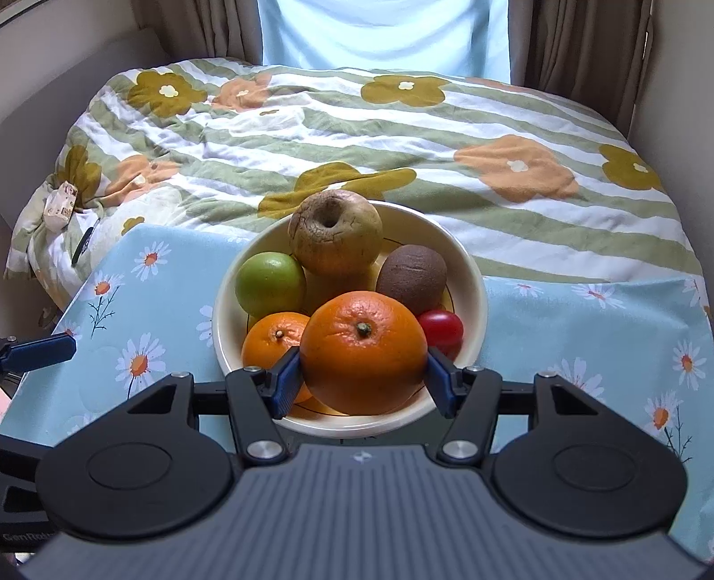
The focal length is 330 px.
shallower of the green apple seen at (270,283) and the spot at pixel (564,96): the green apple seen at (270,283)
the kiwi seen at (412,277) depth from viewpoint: 0.232 metres
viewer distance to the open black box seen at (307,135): open black box not visible
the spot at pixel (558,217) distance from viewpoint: 0.555 metres
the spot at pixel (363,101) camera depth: 0.884 metres
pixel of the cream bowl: (468,277)
